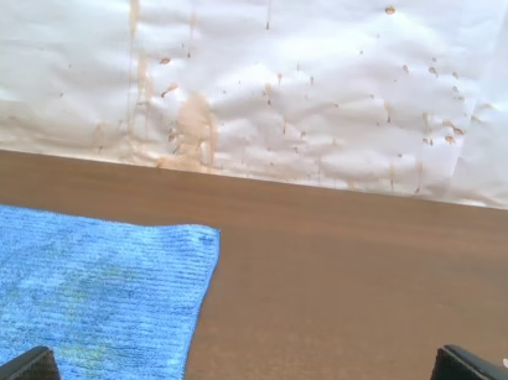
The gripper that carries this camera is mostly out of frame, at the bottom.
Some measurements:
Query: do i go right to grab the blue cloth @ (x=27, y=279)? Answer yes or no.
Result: No
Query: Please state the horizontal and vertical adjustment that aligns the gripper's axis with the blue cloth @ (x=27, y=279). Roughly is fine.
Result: Left by 21 centimeters, down by 14 centimeters
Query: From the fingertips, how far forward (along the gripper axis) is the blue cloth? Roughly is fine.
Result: 23 centimeters
